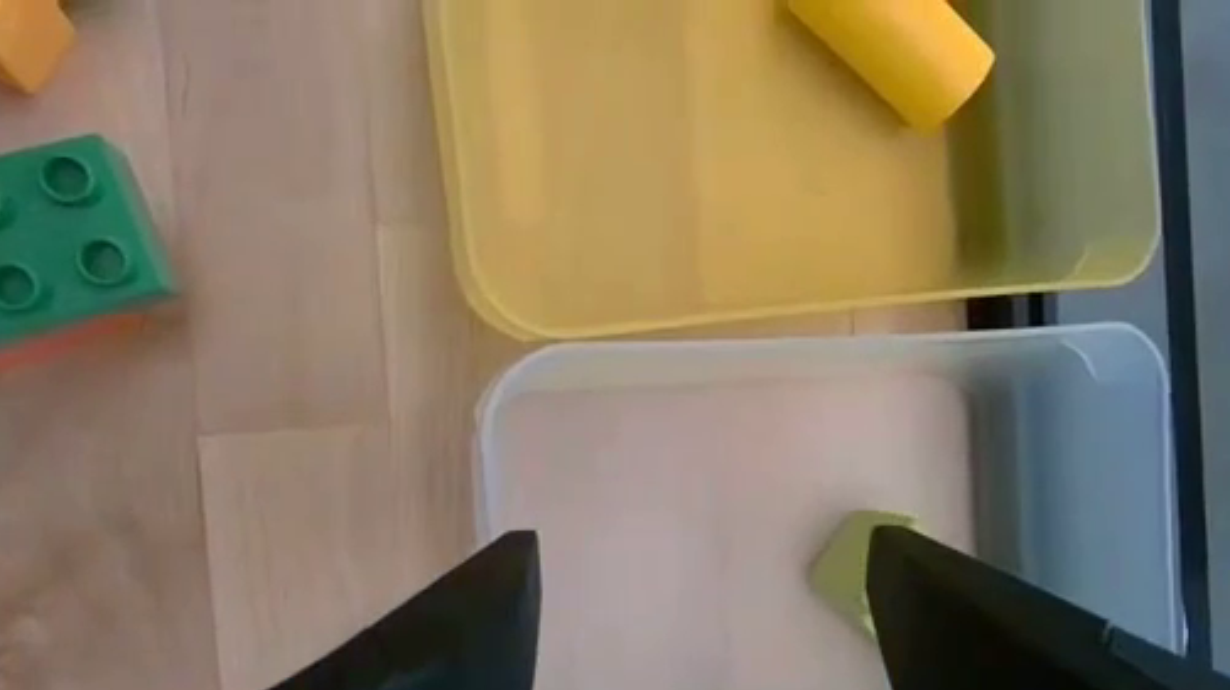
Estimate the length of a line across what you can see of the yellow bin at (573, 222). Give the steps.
Actual span ≈ 19.3 cm
Edges: (443, 170), (1157, 170)
Apparent span = 1157 - 443 = 714 px
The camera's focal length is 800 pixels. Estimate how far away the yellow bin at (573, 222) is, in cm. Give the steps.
Distance = focal length · actual span / apparent span = 800 · 19.3 / 714 = 21.6 cm
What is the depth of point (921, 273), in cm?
26.6
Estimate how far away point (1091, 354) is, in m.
0.226
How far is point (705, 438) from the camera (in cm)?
24.4
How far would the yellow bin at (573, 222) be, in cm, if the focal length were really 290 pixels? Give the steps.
Distance = focal length · actual span / apparent span = 290 · 19.3 / 714 = 7.8 cm
